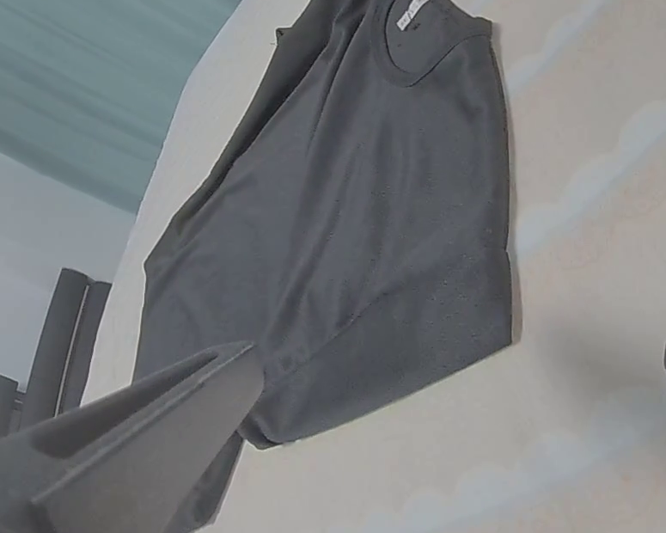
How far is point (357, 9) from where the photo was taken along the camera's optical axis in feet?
1.178

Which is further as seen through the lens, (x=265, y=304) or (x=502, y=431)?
(x=265, y=304)

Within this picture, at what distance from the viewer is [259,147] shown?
0.464m

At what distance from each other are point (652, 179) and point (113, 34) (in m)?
2.142

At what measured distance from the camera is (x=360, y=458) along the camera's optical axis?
0.209 meters

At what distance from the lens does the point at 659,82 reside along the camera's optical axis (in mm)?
120

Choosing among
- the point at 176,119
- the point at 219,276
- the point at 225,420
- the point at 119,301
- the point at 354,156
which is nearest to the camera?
the point at 225,420

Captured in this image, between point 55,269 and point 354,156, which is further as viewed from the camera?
point 55,269

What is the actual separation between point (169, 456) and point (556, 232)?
0.446 ft

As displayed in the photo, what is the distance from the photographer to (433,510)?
0.168 m

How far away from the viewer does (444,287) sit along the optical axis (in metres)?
0.179

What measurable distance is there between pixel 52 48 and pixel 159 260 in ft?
5.786

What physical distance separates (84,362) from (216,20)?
175.4cm

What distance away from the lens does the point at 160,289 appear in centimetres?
60.9

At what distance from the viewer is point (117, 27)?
1690mm

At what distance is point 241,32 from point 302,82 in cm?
67.6

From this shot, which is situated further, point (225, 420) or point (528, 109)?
point (528, 109)

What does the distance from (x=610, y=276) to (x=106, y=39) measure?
2163 mm

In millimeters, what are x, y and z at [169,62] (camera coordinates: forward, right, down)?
(1846, -767, -848)

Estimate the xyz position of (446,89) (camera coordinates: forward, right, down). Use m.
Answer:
(0.220, 0.059, -0.093)

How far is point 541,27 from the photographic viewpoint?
17.6cm

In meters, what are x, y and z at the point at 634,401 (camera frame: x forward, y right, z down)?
(0.113, 0.084, 0.045)

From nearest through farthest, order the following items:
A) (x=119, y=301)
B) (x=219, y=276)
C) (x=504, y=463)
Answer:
1. (x=504, y=463)
2. (x=219, y=276)
3. (x=119, y=301)
